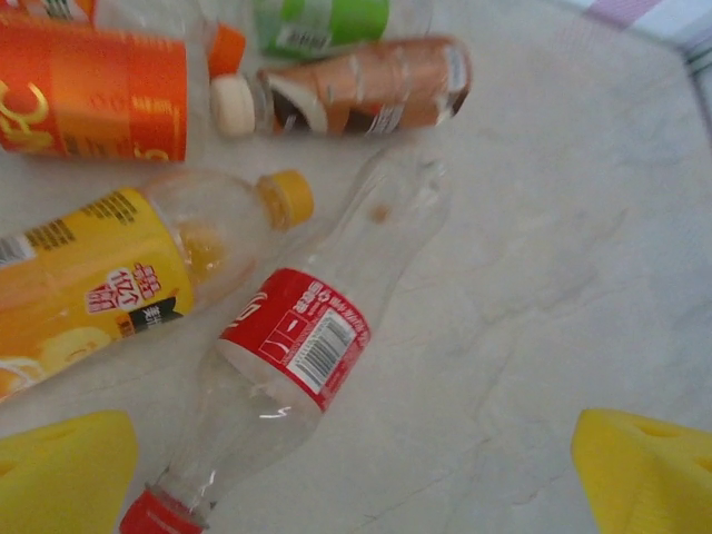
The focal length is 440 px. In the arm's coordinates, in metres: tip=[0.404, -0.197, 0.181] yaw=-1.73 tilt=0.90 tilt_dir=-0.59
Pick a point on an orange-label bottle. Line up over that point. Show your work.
Orange-label bottle: pixel (87, 94)
Spot straight below the gripper: (232, 429)
Gap right in the image ≈ -0.076 m
Gap up in the image ≈ 0.133 m
Image right, in the arm's axes = (cos(yaw), sin(yaw)) = (cos(-1.73), sin(-1.73)) = (-0.159, -0.987)
Image up, in the arm's axes = (-sin(yaw), cos(yaw)) = (0.987, -0.159)
Move = gap right × image right + gap up × image up = -0.076 × (-0.159, -0.987) + 0.133 × (0.987, -0.159) = (0.143, 0.054) m
Target = tip + move = (0.404, -0.197) + (0.143, 0.054) = (0.547, -0.143) m
Distance to move = √(0.143² + 0.054²) = 0.153 m
Already lined up (within 0.02 m)? 0.153 ≥ 0.02, so no
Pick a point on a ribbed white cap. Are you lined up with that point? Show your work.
Ribbed white cap: pixel (230, 94)
Spot straight below the gripper: (232, 429)
Gap right in the image ≈ -0.015 m
Gap up in the image ≈ 0.173 m
Image right, in the arm's axes = (cos(yaw), sin(yaw)) = (cos(-1.73), sin(-1.73)) = (-0.159, -0.987)
Image up, in the arm's axes = (-sin(yaw), cos(yaw)) = (0.987, -0.159)
Move = gap right × image right + gap up × image up = -0.015 × (-0.159, -0.987) + 0.173 × (0.987, -0.159) = (0.173, -0.013) m
Target = tip + move = (0.404, -0.197) + (0.173, -0.013) = (0.577, -0.210) m
Distance to move = √(0.173² + (-0.013)²) = 0.173 m
Lined up (within 0.02 m)? 0.173 ≥ 0.02, so no
